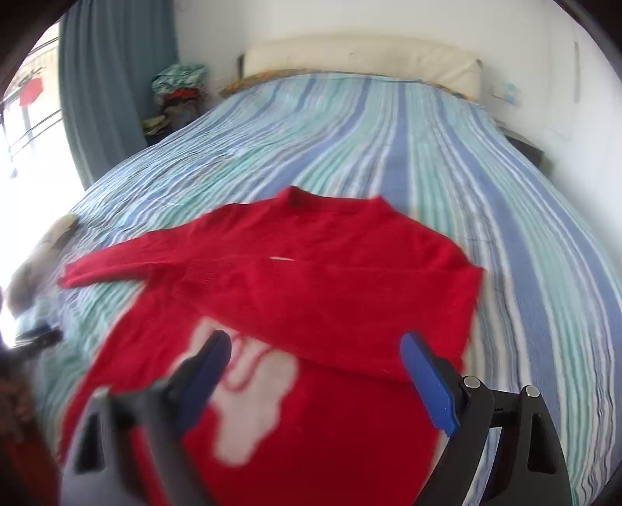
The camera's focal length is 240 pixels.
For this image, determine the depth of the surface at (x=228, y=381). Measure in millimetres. 170
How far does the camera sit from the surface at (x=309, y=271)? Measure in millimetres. 242
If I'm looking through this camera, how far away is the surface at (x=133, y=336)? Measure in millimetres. 194
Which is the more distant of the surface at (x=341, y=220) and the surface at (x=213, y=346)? surface at (x=341, y=220)
